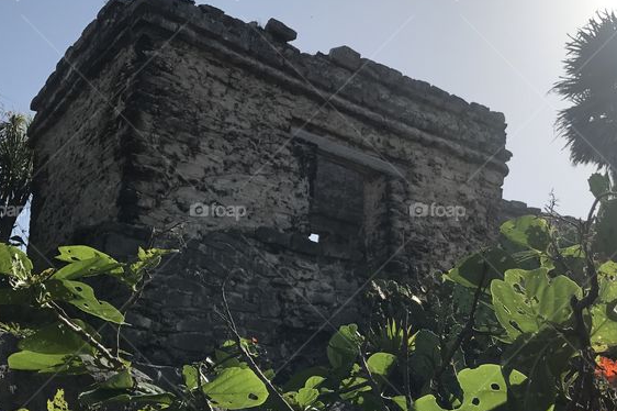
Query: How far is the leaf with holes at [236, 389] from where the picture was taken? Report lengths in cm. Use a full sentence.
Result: Along the camera's viewing axis, the leaf with holes at [236, 389] is 142.5 cm out.
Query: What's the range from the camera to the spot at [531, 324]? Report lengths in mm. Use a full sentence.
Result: In camera coordinates, the spot at [531, 324] has a depth of 1221 mm.
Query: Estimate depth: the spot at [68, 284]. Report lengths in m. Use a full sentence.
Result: From where the picture was taken, the spot at [68, 284] is about 1.360 m away.
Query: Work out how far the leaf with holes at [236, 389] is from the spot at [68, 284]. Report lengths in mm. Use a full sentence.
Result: The vector from the leaf with holes at [236, 389] to the spot at [68, 284] has a length of 294 mm.
